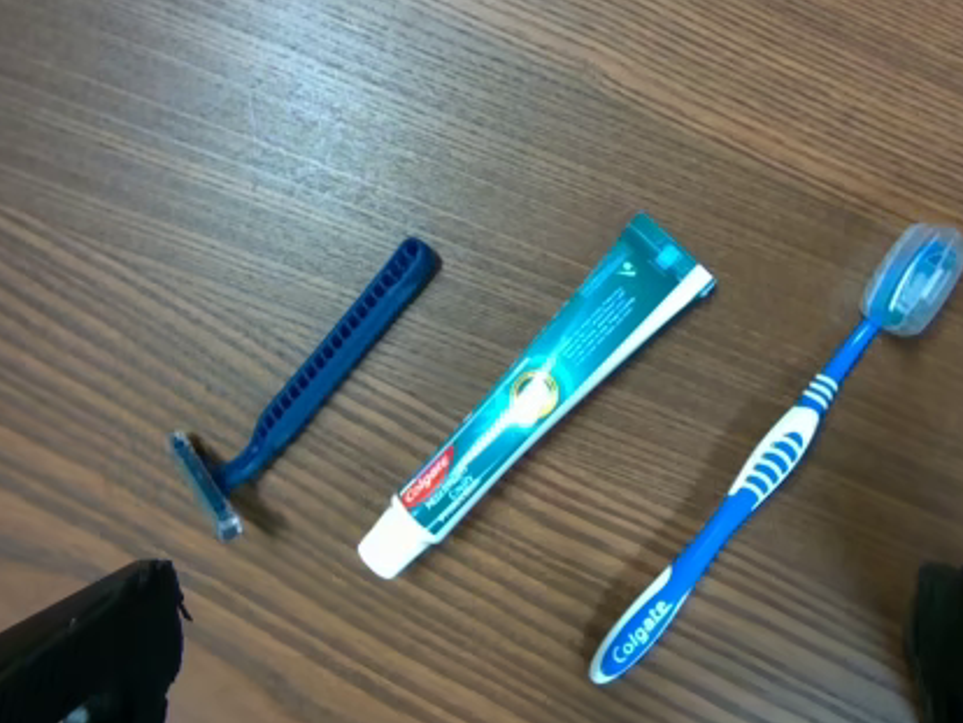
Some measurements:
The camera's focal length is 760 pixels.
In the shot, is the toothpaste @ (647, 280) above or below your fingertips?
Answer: above
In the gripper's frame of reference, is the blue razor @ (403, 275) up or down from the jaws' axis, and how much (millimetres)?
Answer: 21 mm down
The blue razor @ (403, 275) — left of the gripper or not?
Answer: yes
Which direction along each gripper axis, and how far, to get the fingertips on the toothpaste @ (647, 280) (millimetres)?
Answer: 33 mm to the right, 21 mm down, 159 mm forward
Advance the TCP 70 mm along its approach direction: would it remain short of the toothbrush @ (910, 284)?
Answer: yes
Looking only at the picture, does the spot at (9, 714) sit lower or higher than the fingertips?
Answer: lower
